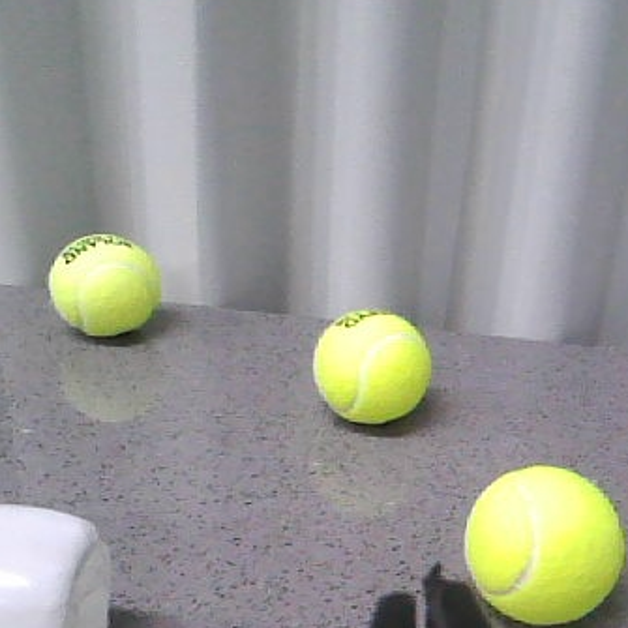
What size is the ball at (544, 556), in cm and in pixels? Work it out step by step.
Real size ≈ 6.6 cm
Endpoints: (544, 465), (544, 625)
Apparent size = 625 − 465 = 160 px
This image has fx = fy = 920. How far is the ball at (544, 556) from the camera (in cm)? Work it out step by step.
Distance from the camera = focal length × real size ÷ apparent size = 920 × 6.6 ÷ 160 = 38.0 cm
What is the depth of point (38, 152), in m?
0.660
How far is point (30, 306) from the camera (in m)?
0.660
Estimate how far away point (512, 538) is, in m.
0.374
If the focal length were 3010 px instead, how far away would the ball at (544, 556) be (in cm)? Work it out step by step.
Distance from the camera = focal length × real size ÷ apparent size = 3010 × 6.6 ÷ 160 = 124.2 cm
